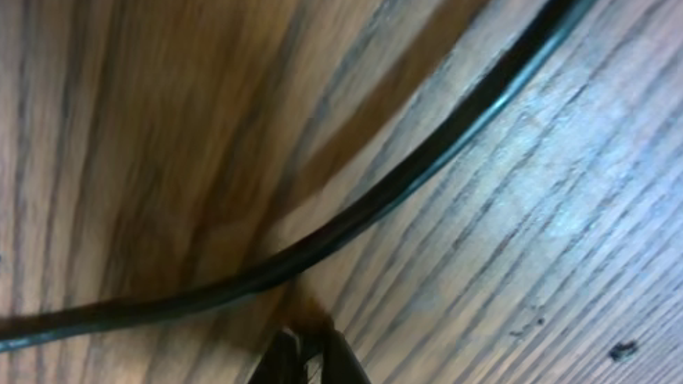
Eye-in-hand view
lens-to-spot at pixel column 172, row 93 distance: 66 mm.
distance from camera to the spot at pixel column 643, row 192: 85 mm.
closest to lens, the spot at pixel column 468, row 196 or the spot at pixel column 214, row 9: The spot at pixel column 214, row 9.
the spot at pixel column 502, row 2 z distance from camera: 65 mm.
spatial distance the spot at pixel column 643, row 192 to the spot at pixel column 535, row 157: 24 mm.
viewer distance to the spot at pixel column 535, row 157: 79 mm.
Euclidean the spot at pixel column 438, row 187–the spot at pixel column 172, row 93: 47 mm.
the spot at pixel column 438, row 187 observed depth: 80 mm.
